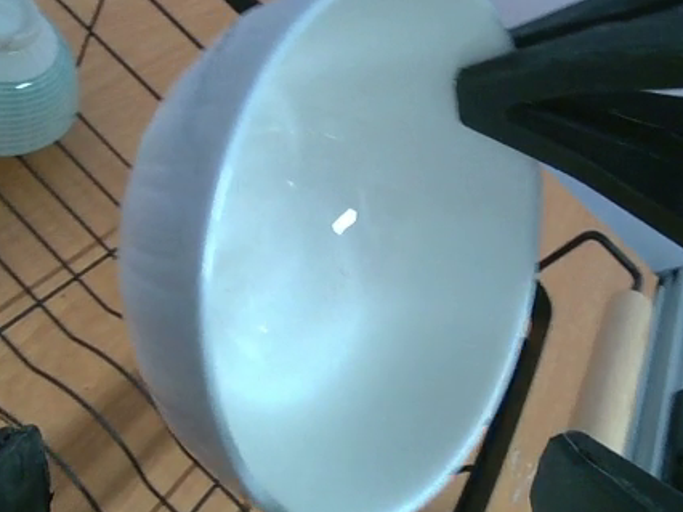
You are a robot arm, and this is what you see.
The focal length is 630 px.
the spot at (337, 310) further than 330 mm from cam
no
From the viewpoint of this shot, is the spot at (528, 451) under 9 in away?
no
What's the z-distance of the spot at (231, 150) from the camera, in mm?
90 mm or so.
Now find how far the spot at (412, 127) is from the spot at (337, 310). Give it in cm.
About 5.8 cm.
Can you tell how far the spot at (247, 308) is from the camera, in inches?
Looks like 6.8 in.
